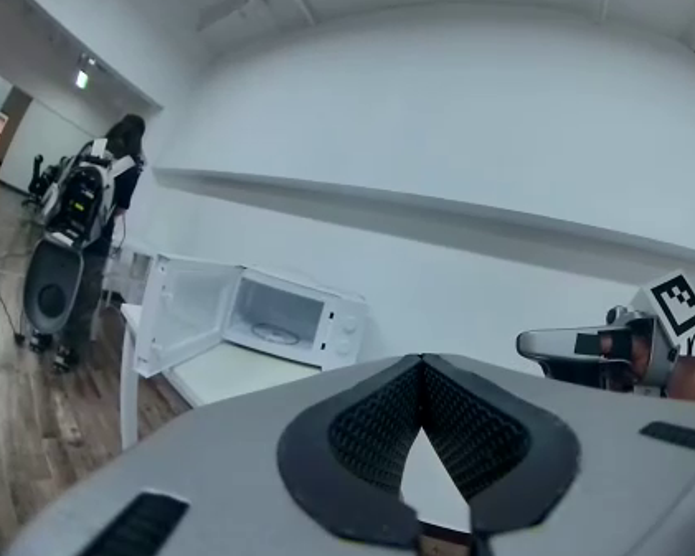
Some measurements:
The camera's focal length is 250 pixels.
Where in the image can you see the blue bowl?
I don't see the blue bowl anywhere in the frame.
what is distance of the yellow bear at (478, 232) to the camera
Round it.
I don't see a yellow bear.
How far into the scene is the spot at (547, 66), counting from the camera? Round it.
Roughly 0.68 m.
